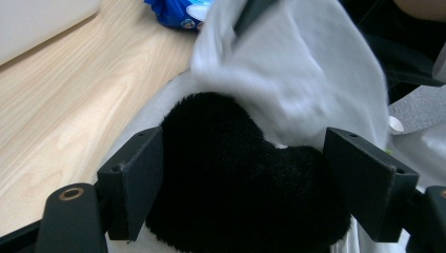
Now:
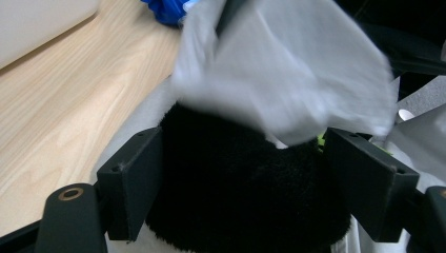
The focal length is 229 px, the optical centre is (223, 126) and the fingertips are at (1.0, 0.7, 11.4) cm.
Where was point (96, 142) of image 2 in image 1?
[98, 145]
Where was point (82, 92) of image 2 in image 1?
[83, 92]
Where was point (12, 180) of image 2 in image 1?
[11, 183]
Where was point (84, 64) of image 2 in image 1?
[85, 64]
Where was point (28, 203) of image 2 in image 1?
[28, 207]
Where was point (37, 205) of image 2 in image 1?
[37, 208]
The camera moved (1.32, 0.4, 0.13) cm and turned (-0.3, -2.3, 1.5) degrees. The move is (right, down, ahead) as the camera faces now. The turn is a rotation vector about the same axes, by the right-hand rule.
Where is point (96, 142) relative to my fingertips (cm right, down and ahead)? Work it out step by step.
Match in image 1: (98, 145)
Lens distortion: small
Without the rotation = (98, 145) rotated by (0.3, 2.3, -1.5) degrees = (110, 146)
Parallax in x = 110 − 96 = 14 px
Pixels from centre = 110 − 223 = -113 px
Depth = (focal length × move right − pixels from centre × move ahead) / parallax = (229 × 1.32 − (-113) × 0.13) / 14 = (302.28 − (-14.69)) / 14 = 316.97 / 14 = 22.6 cm
Right of the camera = (x − centre x) × depth / focal length = (96 − 223) × 22.6 / 229 = -12.5 cm
Down from the camera = (y − centre y) × depth / focal length = (142 − 126) × 22.6 / 229 = 1.6 cm
From the fingertips = (right, down, depth) − fingertips = (-12.5, 1.6, 22.6) − (1.0, 0.7, 11.4) = (-13.5, 0.9, 11.2) cm
Between the fingers? no
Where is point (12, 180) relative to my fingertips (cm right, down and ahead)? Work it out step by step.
Match in image 1: (11, 183)
Lens distortion: small
Without the rotation = (11, 183) rotated by (0.3, 2.3, -1.5) degrees = (29, 185)
Parallax in x = 29 − 12 = 17 px
Pixels from centre = 29 − 223 = -194 px
Depth = (focal length × move right − pixels from centre × move ahead) / parallax = (229 × 1.32 − (-194) × 0.13) / 17 = (302.28 − (-25.22)) / 17 = 327.5 / 17 = 19.3 cm
Right of the camera ≈ -18.0 cm
Down from the camera ≈ 4.6 cm
From the fingertips = (right, down, depth) − fingertips = (-18.0, 4.6, 19.3) − (1.0, 0.7, 11.4) = (-19.0, 3.9, 7.9) cm
Between the fingers? no
